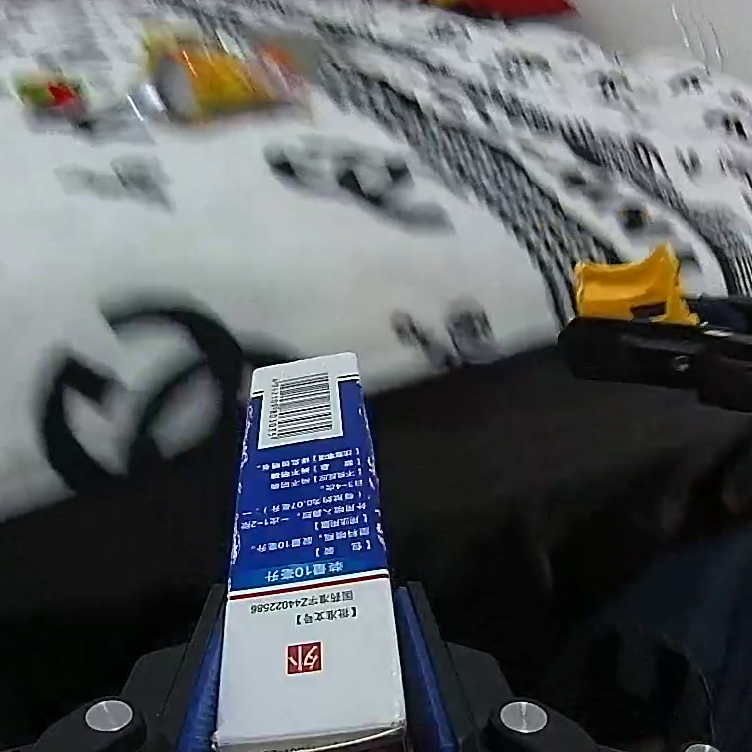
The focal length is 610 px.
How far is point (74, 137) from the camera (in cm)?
32.4
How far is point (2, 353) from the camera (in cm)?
21.6
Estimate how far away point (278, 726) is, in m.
0.09
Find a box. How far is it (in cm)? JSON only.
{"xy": [313, 683], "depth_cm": 9.0}
